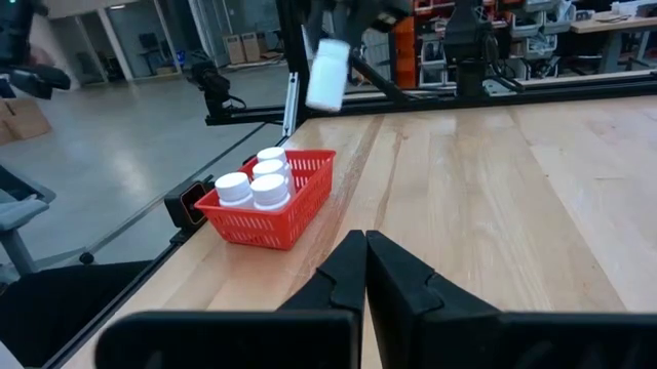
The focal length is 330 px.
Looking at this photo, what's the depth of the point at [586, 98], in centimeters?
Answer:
61.5 cm.
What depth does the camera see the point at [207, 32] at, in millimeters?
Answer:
4940 mm.
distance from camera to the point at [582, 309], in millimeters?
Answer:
240 mm.
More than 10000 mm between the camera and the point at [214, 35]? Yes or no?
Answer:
No.
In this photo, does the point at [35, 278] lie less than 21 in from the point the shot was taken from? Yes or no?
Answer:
No.
